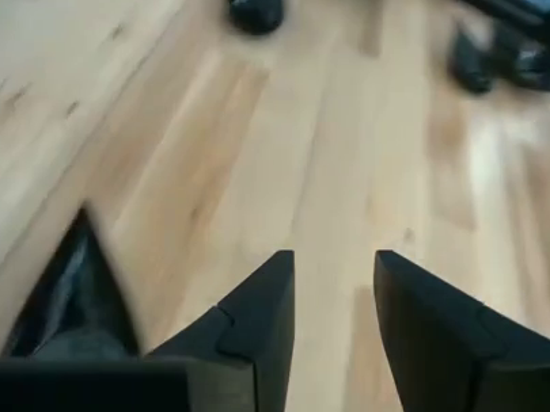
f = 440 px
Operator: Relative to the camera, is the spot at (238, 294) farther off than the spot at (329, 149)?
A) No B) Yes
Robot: A) No
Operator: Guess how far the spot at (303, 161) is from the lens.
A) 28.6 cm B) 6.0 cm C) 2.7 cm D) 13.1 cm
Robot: A) 28.6 cm
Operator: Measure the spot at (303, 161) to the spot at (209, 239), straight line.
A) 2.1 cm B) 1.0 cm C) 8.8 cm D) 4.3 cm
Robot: C) 8.8 cm
